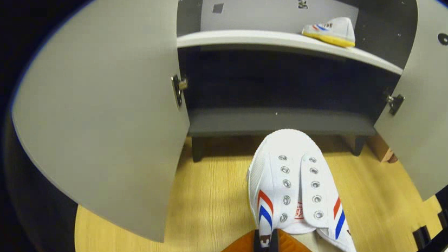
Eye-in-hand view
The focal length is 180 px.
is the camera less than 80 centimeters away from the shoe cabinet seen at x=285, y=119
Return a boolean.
true
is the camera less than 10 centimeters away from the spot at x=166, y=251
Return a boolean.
false
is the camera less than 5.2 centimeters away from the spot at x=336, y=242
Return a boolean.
false
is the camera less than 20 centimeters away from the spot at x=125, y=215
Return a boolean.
true
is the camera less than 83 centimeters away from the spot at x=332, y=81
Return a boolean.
true
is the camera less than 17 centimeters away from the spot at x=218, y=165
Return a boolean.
false
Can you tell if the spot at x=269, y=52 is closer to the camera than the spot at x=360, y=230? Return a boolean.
false
